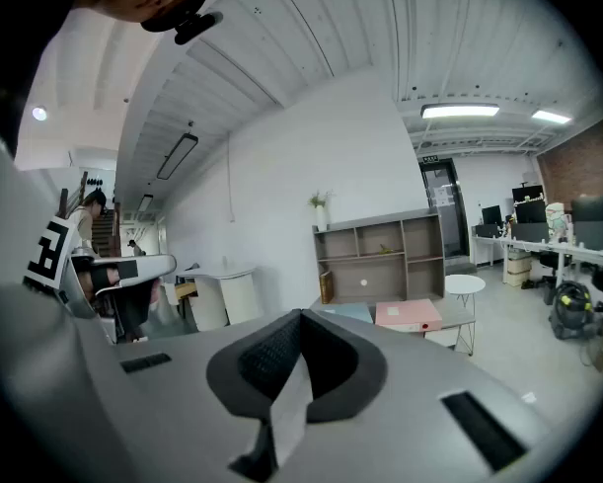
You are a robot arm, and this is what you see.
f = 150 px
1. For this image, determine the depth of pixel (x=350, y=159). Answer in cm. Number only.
106.9
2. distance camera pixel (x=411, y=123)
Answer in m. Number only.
1.676
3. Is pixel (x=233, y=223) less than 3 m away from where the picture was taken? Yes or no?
yes
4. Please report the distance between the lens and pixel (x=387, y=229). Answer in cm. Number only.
98.2
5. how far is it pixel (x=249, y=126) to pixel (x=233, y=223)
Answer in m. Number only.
1.272
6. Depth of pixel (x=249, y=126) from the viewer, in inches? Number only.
62.1
